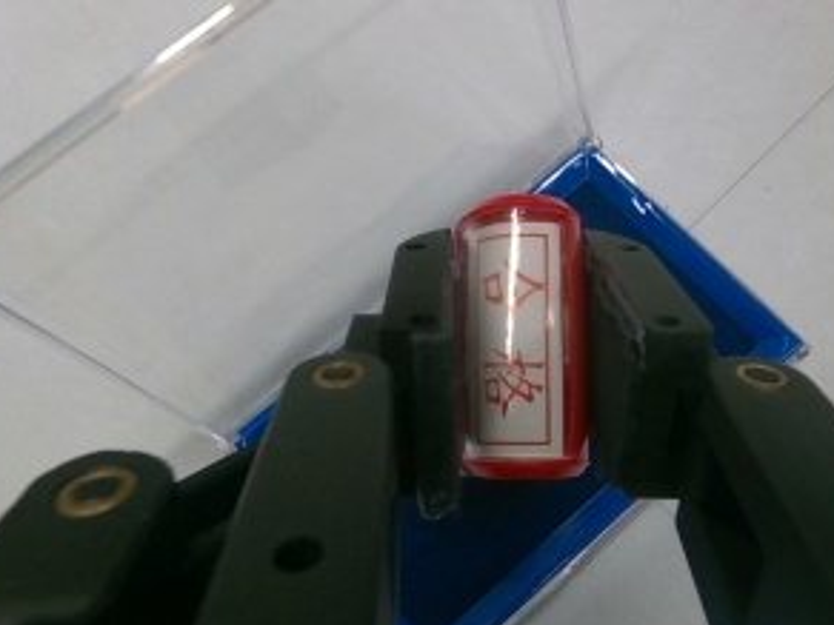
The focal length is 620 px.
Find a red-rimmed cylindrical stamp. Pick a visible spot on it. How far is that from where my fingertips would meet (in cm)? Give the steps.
Where the fingertips would meet: at (501, 315), depth ≈ 10.8 cm
Red-rimmed cylindrical stamp: at (518, 238), depth ≈ 10.5 cm
Forward = object depth - fingertip depth = 10.5 - 10.8 = -0.3 cm
Right of the fingertips ≈ 0.3 cm
Down from the fingertips ≈ -1.3 cm
Total distance = √(forward² + right² + down²) = √((-0.3)² + 0.3² + (-1.3)²) = 1.4 cm
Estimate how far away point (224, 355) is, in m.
0.190
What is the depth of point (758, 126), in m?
0.196
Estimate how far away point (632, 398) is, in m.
0.086
